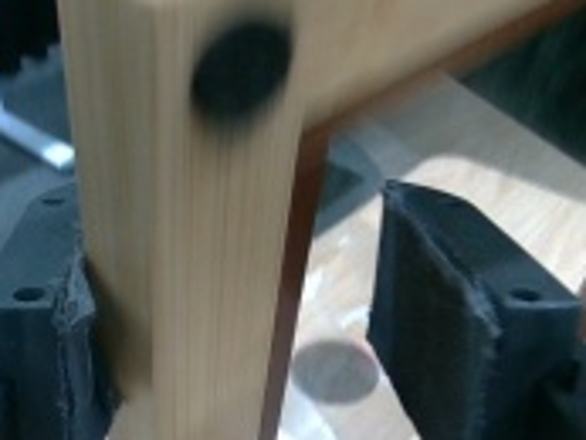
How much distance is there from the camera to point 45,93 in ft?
6.978

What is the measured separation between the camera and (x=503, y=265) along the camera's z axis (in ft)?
0.285

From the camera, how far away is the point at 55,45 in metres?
2.342

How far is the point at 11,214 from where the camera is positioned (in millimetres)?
1662

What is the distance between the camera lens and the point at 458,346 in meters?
0.085
